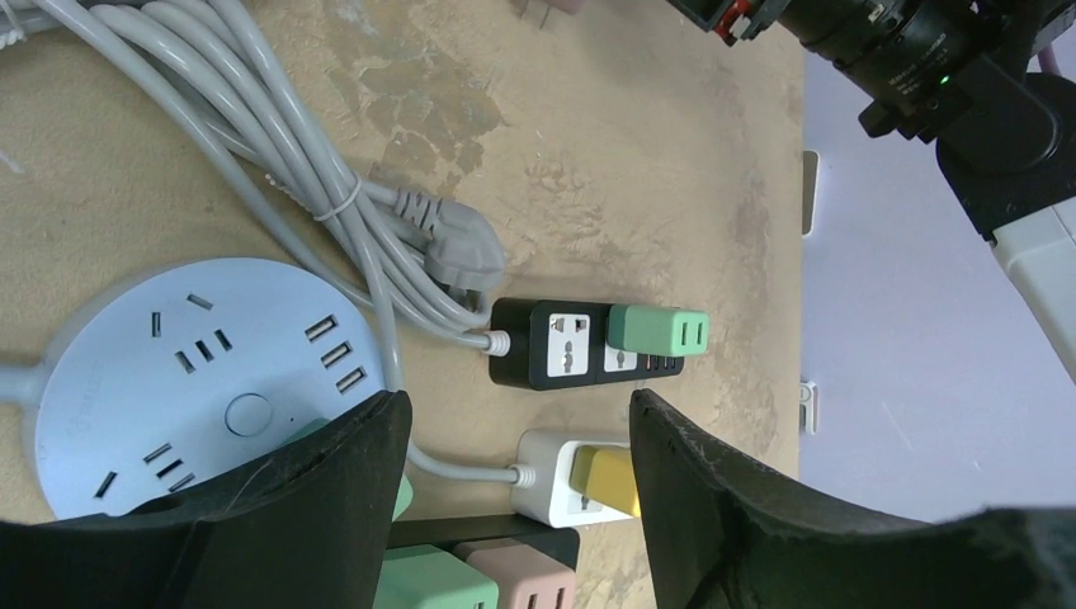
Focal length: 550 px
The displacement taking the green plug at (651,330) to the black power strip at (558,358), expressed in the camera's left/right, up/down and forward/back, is 51 millimetres left, 15 millimetres down and 5 millimetres back.
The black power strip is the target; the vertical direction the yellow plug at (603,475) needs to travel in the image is up.
